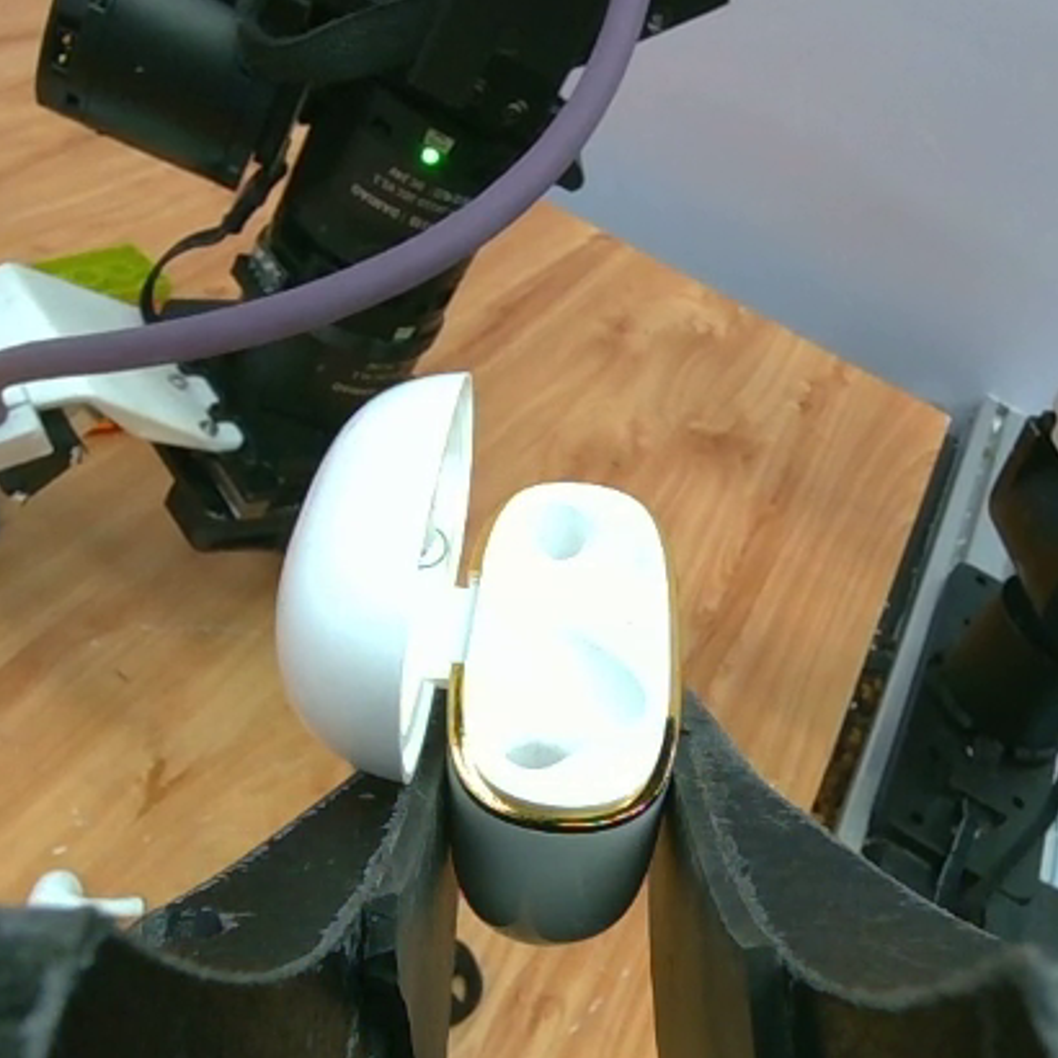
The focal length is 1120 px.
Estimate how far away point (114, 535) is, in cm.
43.1
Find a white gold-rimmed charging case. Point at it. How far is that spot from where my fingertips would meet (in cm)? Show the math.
Where the fingertips would meet: pixel (562, 709), depth ≈ 14.9 cm
White gold-rimmed charging case: pixel (540, 638), depth ≈ 11.3 cm
Ahead = object depth - fingertip depth = 11.3 - 14.9 = -3.6 cm
Right of the fingertips ≈ -0.2 cm
Down from the fingertips ≈ -1.1 cm
Distance = √(ahead² + right² + down²) = √((-3.6)² + (-0.2)² + (-1.1)²) = 3.8 cm
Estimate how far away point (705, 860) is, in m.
0.091
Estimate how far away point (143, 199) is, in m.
0.599
